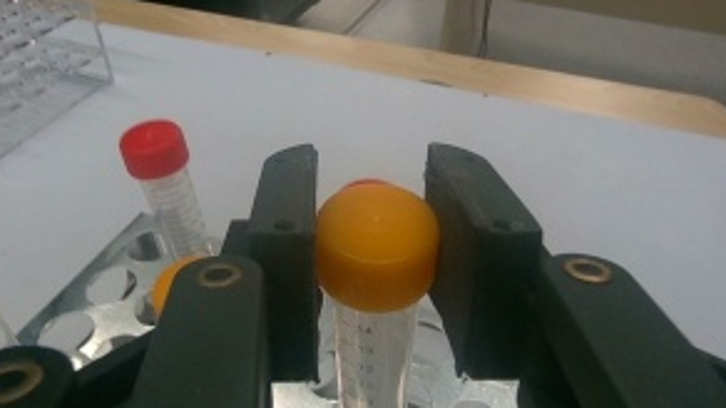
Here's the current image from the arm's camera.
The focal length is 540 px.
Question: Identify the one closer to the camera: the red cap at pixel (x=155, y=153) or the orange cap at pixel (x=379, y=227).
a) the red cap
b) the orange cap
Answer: b)

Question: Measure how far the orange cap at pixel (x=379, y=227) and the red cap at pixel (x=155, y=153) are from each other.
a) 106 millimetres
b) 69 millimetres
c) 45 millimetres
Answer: a)

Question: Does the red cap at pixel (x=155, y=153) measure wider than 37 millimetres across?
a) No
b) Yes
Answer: a)

